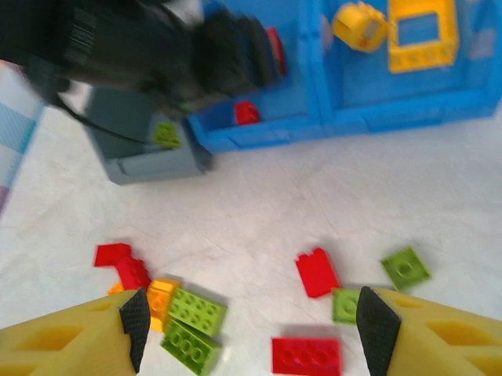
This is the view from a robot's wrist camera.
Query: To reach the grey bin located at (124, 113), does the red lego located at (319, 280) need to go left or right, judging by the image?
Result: left
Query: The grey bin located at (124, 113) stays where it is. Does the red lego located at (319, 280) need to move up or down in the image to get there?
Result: up
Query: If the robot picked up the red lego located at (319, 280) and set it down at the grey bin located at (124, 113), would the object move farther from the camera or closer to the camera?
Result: farther
